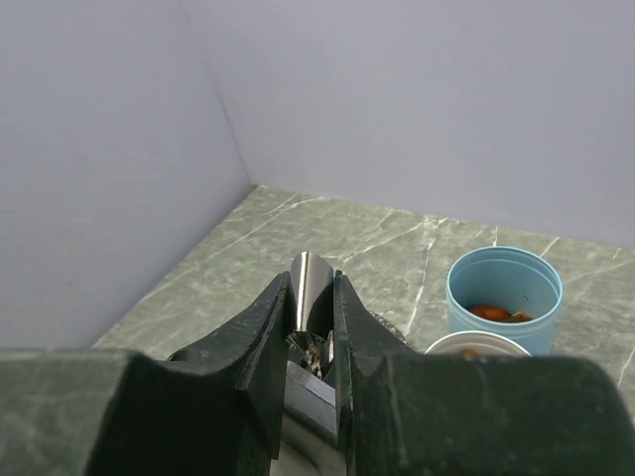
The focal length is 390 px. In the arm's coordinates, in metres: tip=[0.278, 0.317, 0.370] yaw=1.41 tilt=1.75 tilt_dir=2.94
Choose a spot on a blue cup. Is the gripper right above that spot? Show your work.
Blue cup: at (510, 278)
Where the gripper would land: (310, 284)
Offset right in the picture ≈ 0.161 m
Offset up in the picture ≈ 0.206 m
Picture right, in the arm's axes = (cos(yaw), sin(yaw)) = (cos(1.41), sin(1.41)) = (0.160, 0.987)
Picture up, in the arm's axes = (-sin(yaw), cos(yaw)) = (-0.987, 0.160)
Move = offset right × picture right + offset up × picture up = 0.161 × (0.160, 0.987) + 0.206 × (-0.987, 0.160) = (-0.178, 0.192) m
Goal = tip + move = (0.278, 0.317) + (-0.178, 0.192) = (0.100, 0.509) m
Length of the move = √((-0.178)² + 0.192²) = 0.262 m
Lined up (within 0.02 m)? 0.262 ≥ 0.02, so no
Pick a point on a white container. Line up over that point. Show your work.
White container: at (483, 342)
Where the gripper would land: (310, 284)
Offset right in the picture ≈ 0.103 m
Offset up in the picture ≈ 0.111 m (as if seen from straight overhead; perspective puts the point's pixel below the landing spot)
Picture right, in the arm's axes = (cos(yaw), sin(yaw)) = (cos(1.41), sin(1.41)) = (0.160, 0.987)
Picture up, in the arm's axes = (-sin(yaw), cos(yaw)) = (-0.987, 0.160)
Move = offset right × picture right + offset up × picture up = 0.103 × (0.160, 0.987) + 0.111 × (-0.987, 0.160) = (-0.093, 0.119) m
Goal = tip + move = (0.278, 0.317) + (-0.093, 0.119) = (0.185, 0.436) m
Length of the move = √((-0.093)² + 0.119²) = 0.151 m
Lined up before the move (within 0.02 m)? 0.151 ≥ 0.02, so no
